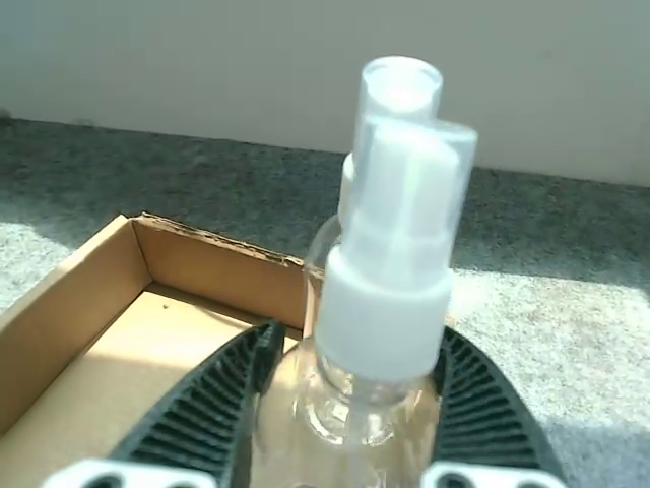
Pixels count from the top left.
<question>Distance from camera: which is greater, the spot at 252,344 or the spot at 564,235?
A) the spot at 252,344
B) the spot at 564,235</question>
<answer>B) the spot at 564,235</answer>
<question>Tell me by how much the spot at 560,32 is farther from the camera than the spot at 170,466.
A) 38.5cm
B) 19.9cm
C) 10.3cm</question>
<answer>B) 19.9cm</answer>
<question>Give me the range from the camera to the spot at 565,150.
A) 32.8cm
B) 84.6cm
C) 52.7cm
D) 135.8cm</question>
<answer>A) 32.8cm</answer>
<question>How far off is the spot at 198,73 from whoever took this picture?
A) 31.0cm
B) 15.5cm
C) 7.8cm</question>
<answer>A) 31.0cm</answer>
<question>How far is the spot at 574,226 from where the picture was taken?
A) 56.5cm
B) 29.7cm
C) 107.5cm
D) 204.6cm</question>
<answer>B) 29.7cm</answer>
